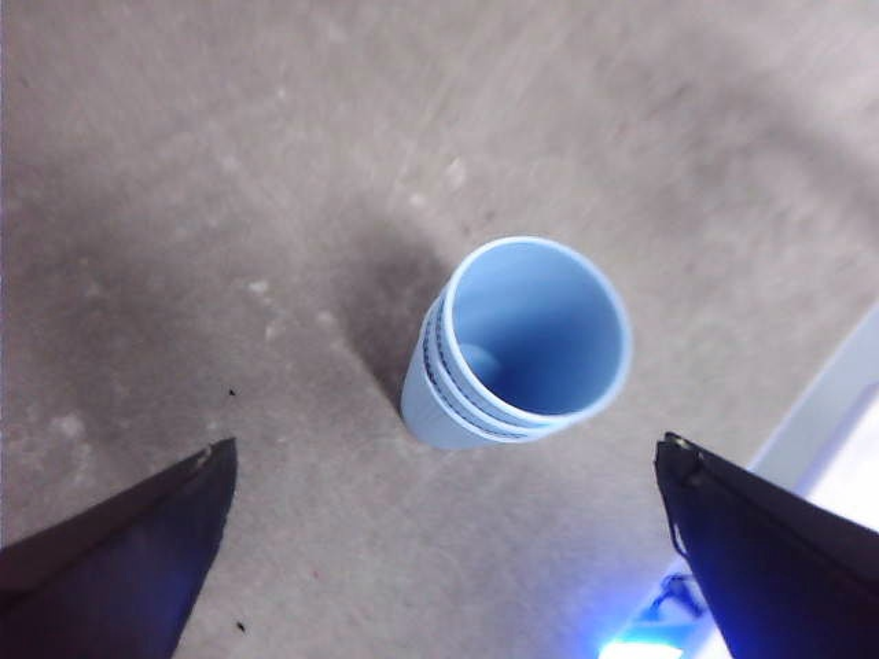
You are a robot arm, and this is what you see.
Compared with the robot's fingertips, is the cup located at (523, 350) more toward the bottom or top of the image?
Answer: The cup located at (523, 350) is nearer the top of the image than the robot's fingertips.
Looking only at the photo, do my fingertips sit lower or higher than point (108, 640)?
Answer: The fingertips are higher in the photo.
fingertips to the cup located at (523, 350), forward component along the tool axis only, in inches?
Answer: Approx. 8.4in.
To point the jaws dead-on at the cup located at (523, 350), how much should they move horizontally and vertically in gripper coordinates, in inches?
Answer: Go 1.6in right and 2.4in down.
